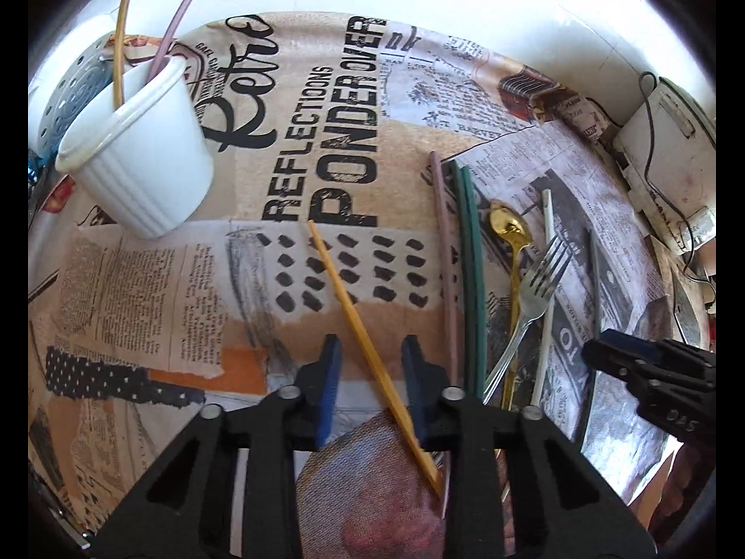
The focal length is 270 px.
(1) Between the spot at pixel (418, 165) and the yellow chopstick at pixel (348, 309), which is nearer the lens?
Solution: The yellow chopstick at pixel (348, 309).
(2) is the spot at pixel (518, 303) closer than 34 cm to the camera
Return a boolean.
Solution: True
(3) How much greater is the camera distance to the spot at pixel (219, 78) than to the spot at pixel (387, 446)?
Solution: 8.9 cm.
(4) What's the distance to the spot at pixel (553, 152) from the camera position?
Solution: 22.4 cm.
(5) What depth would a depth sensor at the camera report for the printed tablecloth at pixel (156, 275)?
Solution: 12.4 cm.
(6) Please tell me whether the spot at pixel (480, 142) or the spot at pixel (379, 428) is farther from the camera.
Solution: The spot at pixel (480, 142).
